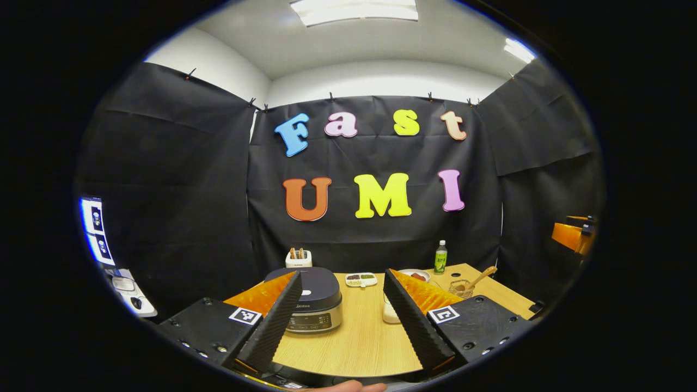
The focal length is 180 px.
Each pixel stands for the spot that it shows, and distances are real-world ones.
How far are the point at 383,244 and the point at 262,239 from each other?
78.2 cm

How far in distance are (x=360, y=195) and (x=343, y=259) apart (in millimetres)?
456

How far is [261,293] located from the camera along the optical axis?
93 millimetres

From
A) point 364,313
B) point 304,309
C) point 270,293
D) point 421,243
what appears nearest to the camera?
point 270,293

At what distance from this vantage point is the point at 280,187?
41.81 inches

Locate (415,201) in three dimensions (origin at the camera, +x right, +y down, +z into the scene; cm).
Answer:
(40.6, 1.8, 98.9)

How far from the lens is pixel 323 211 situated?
1029 millimetres

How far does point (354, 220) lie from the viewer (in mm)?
1016

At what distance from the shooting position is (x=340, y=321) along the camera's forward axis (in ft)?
1.230

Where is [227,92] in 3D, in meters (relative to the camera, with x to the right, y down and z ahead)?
(-0.866, -0.876, 0.783)

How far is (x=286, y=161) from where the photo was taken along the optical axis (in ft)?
3.557

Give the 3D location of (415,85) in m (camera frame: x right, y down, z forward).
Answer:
(0.710, -1.352, 1.347)

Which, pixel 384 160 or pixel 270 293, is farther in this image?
pixel 384 160

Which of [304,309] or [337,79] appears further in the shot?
[337,79]

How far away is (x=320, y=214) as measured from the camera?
102.7cm

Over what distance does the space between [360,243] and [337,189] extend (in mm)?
391

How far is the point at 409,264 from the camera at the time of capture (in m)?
0.956

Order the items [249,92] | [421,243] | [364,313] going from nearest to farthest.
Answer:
[364,313]
[421,243]
[249,92]

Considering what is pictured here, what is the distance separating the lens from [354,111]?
109.2 centimetres

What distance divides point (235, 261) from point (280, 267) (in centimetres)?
31.3

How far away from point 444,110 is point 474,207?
846 millimetres

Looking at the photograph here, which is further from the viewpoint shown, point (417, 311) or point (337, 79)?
point (337, 79)

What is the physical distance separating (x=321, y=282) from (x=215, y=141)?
108.2cm
